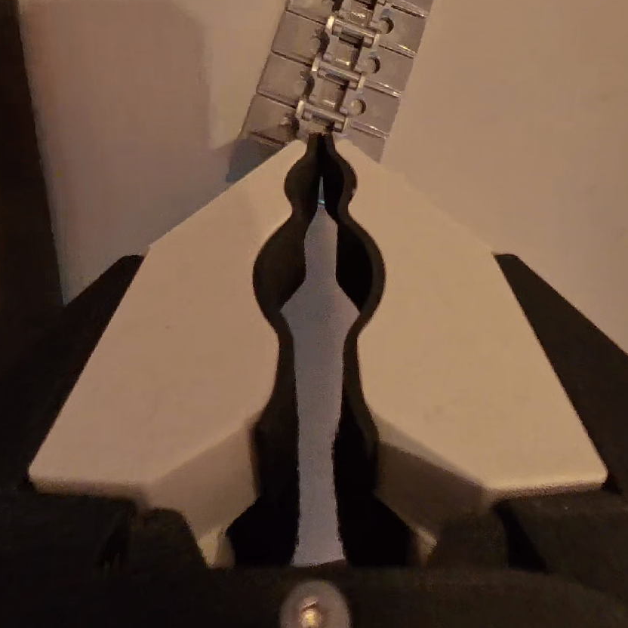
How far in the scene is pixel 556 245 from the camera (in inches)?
6.96

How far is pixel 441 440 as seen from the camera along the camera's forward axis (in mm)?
72

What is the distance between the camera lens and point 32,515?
66 millimetres

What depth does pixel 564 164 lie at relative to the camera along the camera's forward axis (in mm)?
173

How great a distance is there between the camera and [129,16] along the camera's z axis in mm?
150

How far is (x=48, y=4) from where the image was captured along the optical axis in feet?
0.48

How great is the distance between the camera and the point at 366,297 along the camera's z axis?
0.333ft

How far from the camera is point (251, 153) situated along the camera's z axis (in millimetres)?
160
